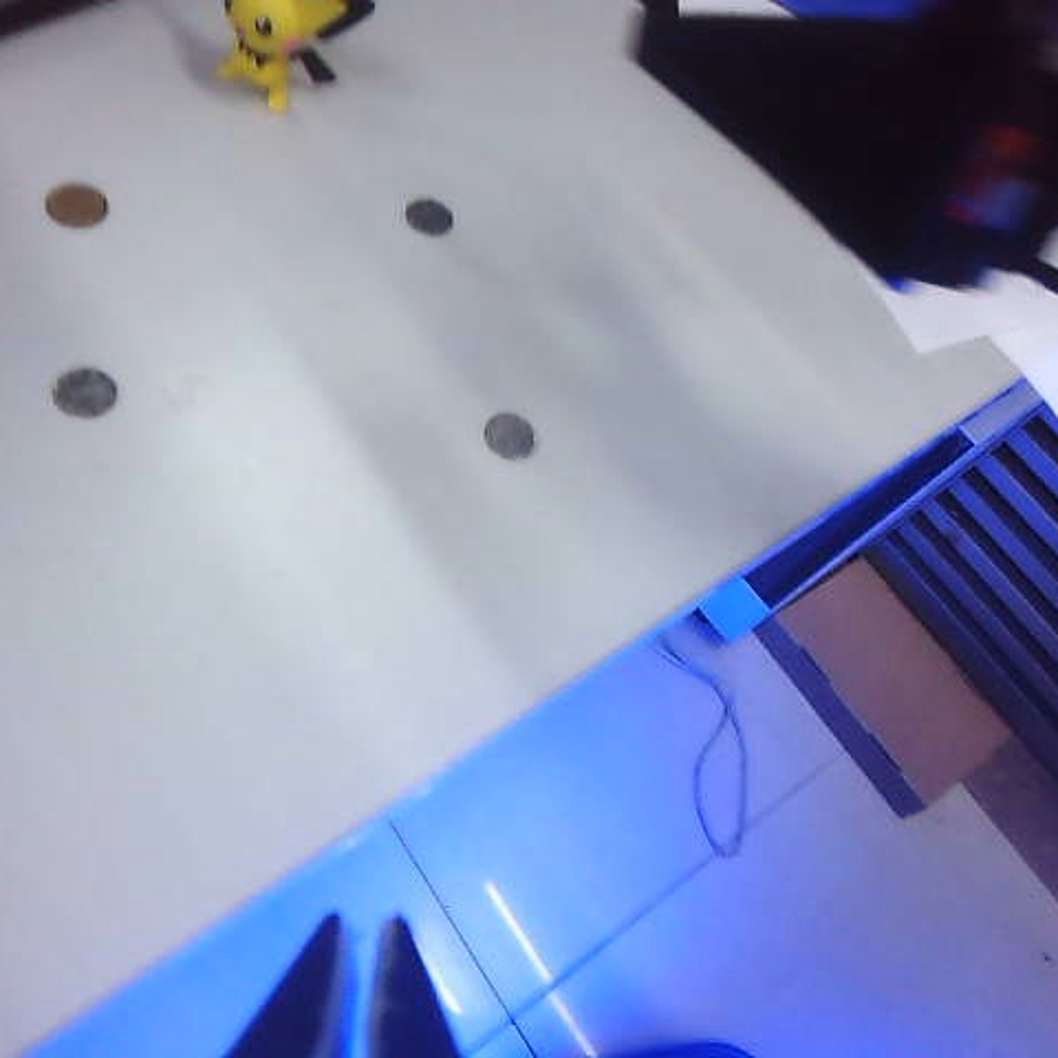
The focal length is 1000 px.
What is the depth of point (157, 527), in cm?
30.2
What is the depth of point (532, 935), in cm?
96.5
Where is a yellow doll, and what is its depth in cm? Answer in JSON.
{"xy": [272, 45], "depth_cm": 37.4}
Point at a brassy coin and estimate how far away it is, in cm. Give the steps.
Position in the image: (78, 203)
Edges: (45, 204), (106, 204)
Apparent size = 106 - 45 = 61 px
True size ≈ 2.0 cm
Distance from the camera = focal length × true size / apparent size = 1000 × 2.0 / 61 = 32.8 cm
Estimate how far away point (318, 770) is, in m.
0.279
